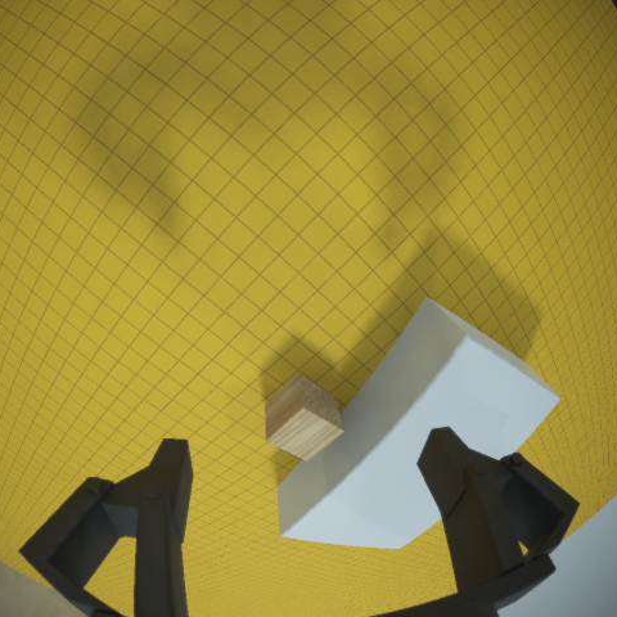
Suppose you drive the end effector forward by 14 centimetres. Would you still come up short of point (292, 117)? no
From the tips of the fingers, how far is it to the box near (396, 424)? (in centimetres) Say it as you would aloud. five centimetres
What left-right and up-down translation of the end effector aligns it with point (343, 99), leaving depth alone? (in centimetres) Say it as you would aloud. right two centimetres and up eleven centimetres
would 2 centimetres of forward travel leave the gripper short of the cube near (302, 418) yes
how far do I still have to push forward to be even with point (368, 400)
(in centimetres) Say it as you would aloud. five centimetres
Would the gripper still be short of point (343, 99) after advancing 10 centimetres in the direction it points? no
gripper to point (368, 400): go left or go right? right
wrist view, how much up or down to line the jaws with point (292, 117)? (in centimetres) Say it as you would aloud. up ten centimetres
